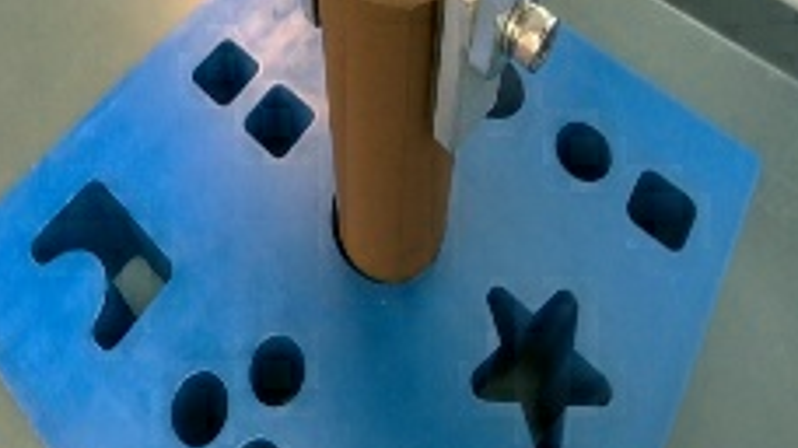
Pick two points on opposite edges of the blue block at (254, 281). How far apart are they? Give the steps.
Real size ≈ 24.3 cm
Endpoints: (8, 196), (670, 425)
Size in the image = √((670 − 8)² + (425 − 196)²) = 700 px
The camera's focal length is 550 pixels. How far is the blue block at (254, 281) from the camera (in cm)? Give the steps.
Distance = focal length × real size / size in the image = 550 × 24.3 / 700 = 19.1 cm
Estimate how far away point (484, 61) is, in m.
0.112
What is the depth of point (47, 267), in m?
0.196
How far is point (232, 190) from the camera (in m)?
0.210
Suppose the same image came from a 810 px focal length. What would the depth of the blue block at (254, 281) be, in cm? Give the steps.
Distance = focal length × real size / size in the image = 810 × 24.3 / 700 = 28.1 cm
